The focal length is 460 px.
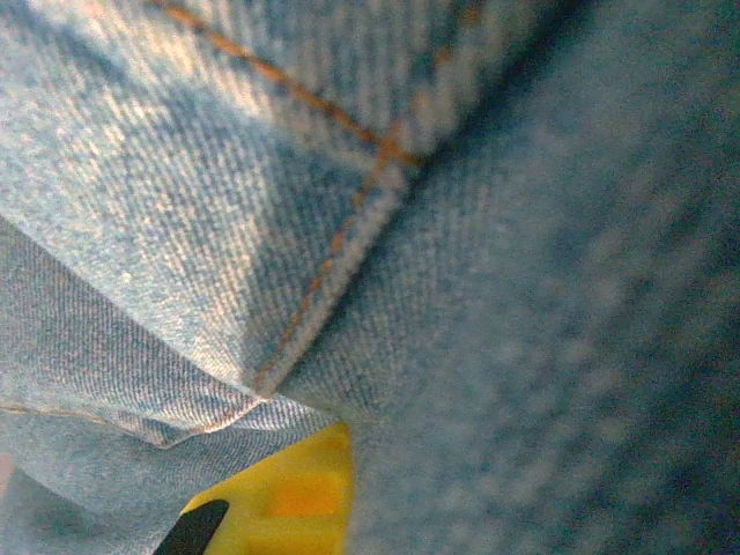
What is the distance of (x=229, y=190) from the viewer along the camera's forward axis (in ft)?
0.197

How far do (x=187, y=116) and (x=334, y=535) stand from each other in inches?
2.17

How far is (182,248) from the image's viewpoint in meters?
0.066

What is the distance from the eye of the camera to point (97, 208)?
0.066 metres

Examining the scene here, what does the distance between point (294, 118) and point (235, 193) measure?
0.52 inches

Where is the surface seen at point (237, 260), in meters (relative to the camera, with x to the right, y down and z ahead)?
(-0.020, -0.003, 0.066)

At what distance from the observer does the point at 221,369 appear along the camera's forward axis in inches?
3.26

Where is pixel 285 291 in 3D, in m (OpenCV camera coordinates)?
(-0.014, 0.002, 0.069)

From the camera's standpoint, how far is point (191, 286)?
71mm

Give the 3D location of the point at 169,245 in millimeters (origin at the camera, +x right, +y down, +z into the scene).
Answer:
(-30, -5, 67)

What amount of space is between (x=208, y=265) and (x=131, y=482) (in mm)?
105

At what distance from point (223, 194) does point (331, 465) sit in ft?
0.147

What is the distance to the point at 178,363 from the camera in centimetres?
10.5

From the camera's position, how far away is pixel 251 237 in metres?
0.063

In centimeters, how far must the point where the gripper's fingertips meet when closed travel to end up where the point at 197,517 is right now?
4.3

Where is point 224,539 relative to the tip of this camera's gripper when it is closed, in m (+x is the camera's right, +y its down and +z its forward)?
(-0.019, -0.004, -0.039)

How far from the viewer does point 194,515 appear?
0.059m

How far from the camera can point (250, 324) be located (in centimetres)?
7.3
